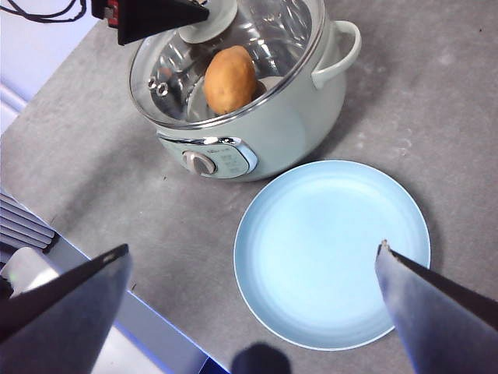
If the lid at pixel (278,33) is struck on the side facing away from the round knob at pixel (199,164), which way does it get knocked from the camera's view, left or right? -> left
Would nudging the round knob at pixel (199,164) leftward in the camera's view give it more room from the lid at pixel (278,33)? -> yes
